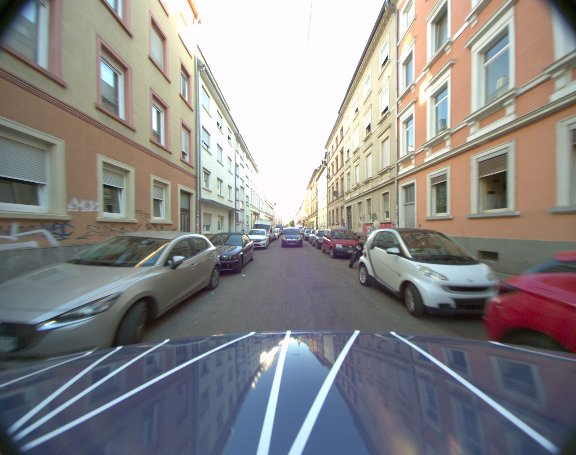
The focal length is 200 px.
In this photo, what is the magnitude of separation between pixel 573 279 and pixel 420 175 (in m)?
9.32

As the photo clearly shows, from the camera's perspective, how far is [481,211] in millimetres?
6680

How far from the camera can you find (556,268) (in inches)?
190

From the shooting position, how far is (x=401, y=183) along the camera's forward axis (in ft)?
36.8

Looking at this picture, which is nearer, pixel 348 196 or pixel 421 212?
pixel 421 212

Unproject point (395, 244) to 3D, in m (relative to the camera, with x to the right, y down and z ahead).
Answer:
(2.22, 0.31, 4.22)

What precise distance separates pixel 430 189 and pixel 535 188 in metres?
3.87

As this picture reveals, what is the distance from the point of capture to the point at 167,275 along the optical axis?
3.26 metres

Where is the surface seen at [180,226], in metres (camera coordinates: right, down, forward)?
(-5.83, -0.20, 10.84)

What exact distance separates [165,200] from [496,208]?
42.1 feet

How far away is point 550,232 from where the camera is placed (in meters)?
4.84

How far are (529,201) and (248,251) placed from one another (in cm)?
863

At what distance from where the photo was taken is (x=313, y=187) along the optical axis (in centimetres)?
5357

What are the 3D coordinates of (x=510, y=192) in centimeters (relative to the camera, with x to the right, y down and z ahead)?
(620, -104, 565)

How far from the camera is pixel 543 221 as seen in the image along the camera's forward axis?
4.95 meters

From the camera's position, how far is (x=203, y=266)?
4.55 metres

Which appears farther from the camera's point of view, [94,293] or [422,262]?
[422,262]

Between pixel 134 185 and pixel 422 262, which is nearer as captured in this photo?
pixel 422 262

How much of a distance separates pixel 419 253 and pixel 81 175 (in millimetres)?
9171

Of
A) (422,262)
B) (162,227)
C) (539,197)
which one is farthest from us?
(162,227)

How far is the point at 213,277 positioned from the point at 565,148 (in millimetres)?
8702

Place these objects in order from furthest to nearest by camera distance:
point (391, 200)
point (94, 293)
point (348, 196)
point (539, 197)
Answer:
point (348, 196) → point (391, 200) → point (539, 197) → point (94, 293)

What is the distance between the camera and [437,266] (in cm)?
363
